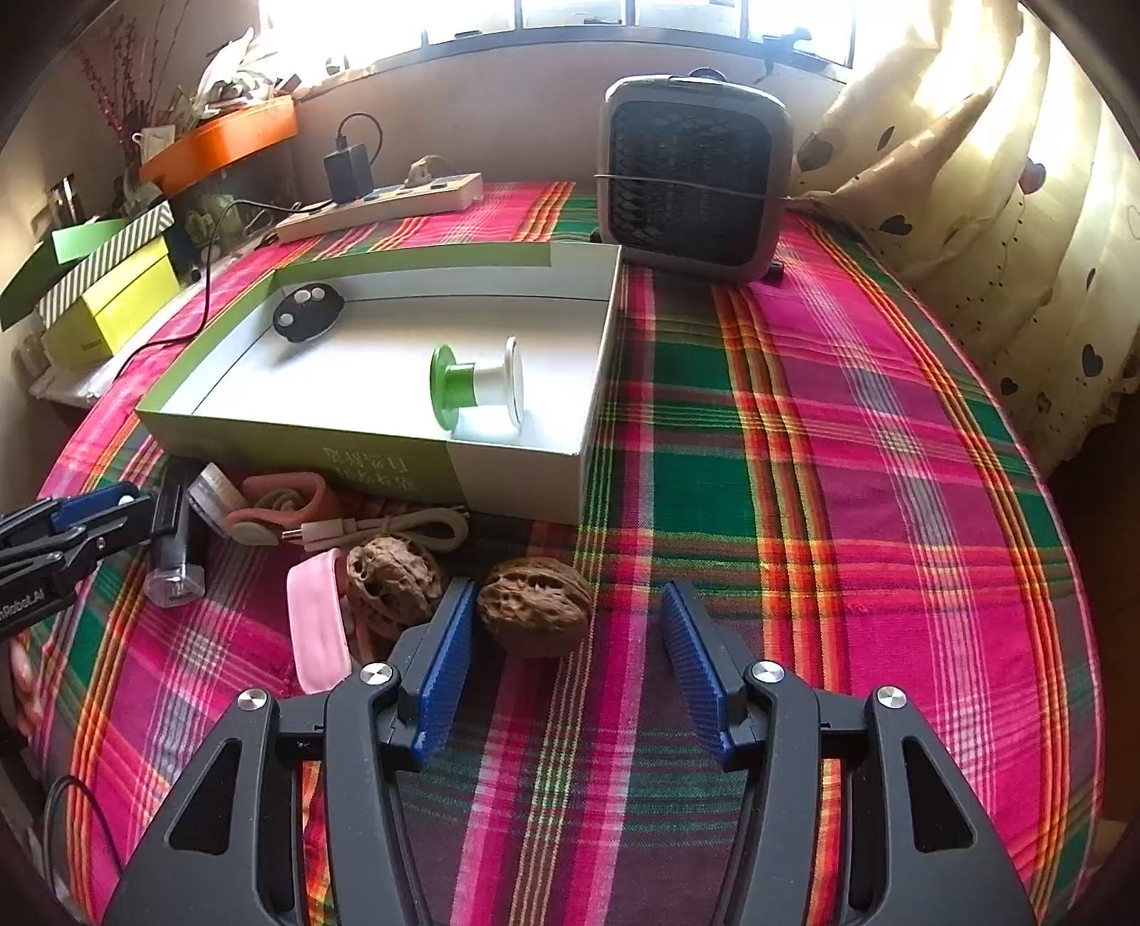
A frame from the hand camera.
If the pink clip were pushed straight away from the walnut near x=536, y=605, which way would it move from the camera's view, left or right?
Left

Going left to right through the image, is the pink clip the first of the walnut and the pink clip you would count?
Yes

